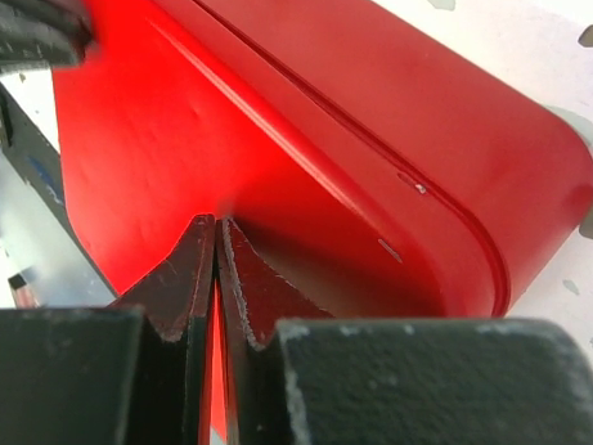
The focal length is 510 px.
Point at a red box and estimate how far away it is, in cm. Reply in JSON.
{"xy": [247, 90], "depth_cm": 12.1}
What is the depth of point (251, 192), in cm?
13.2
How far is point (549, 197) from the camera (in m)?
0.116
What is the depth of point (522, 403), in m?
0.030
